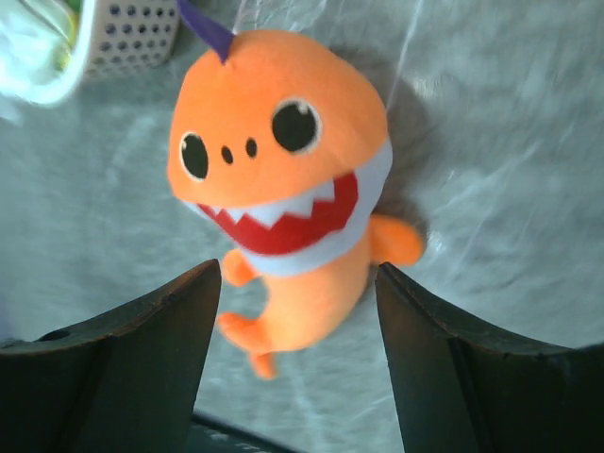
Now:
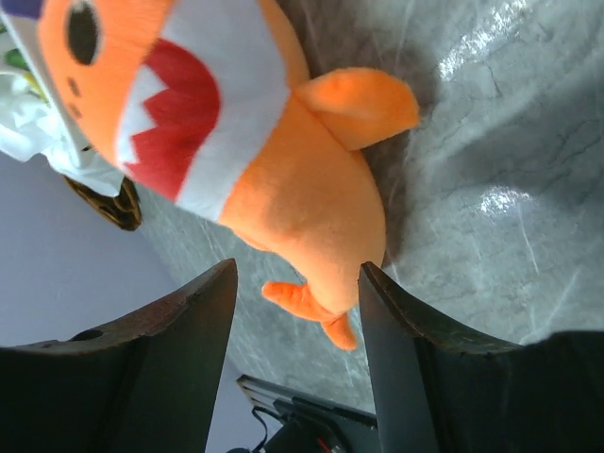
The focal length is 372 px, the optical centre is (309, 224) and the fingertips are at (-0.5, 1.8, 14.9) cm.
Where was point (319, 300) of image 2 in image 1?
[264, 336]
